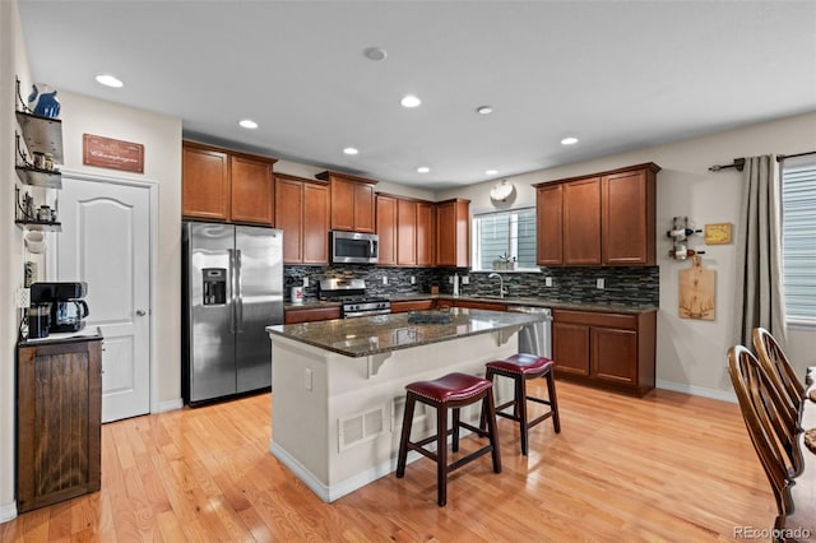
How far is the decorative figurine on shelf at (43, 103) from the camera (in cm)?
221.1
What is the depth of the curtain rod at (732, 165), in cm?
373.1
